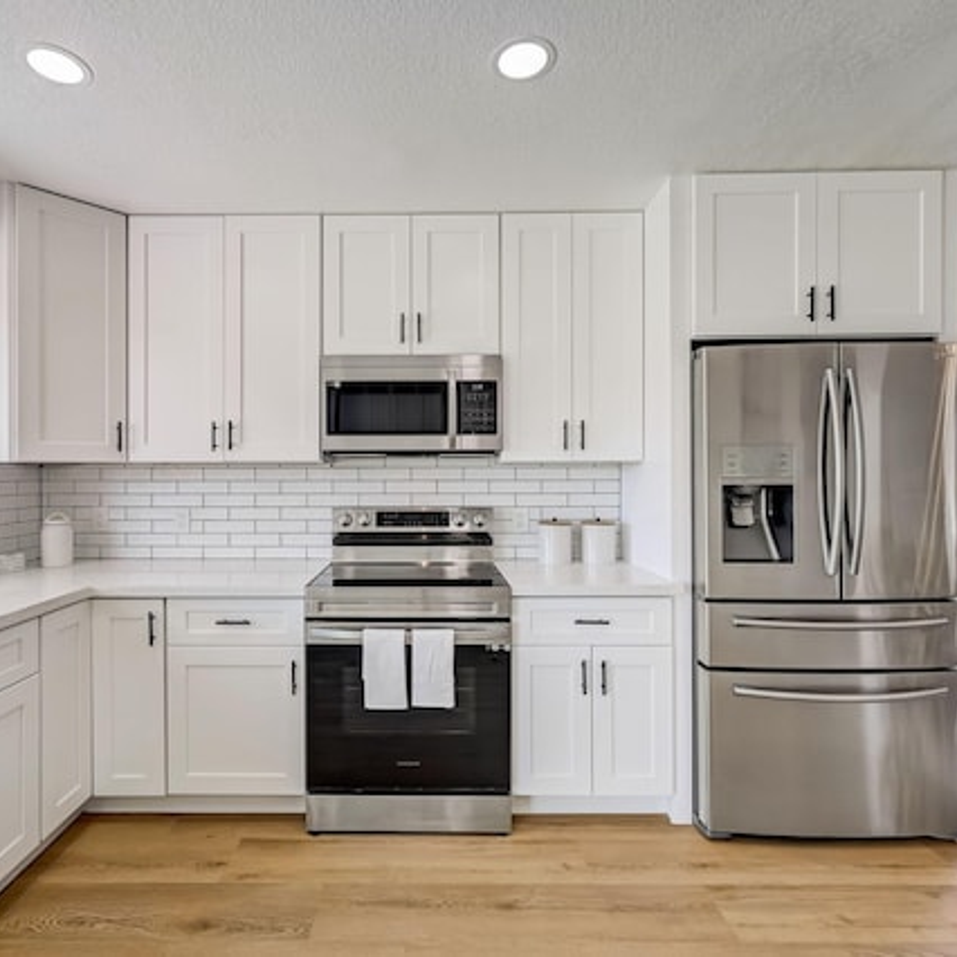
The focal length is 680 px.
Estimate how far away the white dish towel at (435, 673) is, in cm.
244.7
